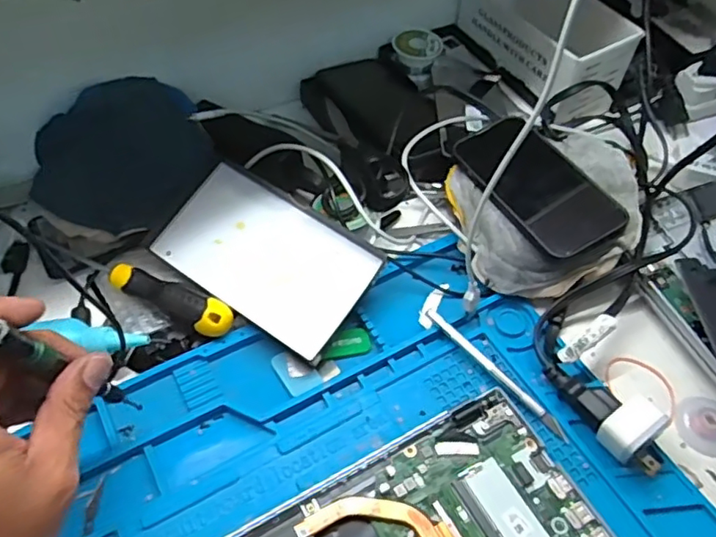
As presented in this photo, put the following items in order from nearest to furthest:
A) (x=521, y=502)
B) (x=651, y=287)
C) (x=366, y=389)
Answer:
(x=521, y=502), (x=366, y=389), (x=651, y=287)

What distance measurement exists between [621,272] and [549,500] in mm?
196

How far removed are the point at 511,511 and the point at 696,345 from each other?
0.20 metres

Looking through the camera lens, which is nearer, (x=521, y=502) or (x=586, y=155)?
(x=521, y=502)

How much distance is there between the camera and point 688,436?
1.393ft

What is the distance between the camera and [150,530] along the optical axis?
367mm

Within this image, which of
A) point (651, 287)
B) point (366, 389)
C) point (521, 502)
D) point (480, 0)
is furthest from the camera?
point (480, 0)

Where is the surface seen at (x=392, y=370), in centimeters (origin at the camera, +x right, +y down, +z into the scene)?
(2.6, 7.8, 44.5)

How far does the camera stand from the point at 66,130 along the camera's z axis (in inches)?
20.10

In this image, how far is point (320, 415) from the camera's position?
1.374 ft

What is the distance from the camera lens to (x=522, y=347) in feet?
1.49

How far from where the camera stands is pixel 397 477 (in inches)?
15.05

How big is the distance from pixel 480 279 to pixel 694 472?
0.20 meters

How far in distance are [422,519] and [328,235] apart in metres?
0.22

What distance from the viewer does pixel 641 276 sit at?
483mm

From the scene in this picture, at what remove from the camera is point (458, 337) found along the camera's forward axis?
450 millimetres

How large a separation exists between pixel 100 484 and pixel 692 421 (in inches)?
16.38

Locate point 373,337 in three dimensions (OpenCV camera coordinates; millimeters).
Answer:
(12, 54, 457)

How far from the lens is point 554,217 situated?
0.47 metres

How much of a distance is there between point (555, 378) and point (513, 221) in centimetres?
12.9

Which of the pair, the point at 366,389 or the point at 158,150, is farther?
the point at 158,150

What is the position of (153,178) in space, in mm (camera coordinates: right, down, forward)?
(-179, -79, 514)
